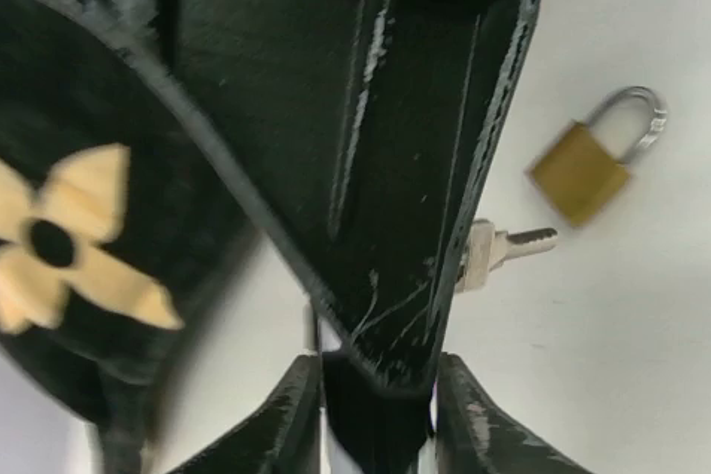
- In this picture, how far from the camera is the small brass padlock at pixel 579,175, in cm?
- 26.6 centimetres
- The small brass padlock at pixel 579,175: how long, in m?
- 0.059 metres
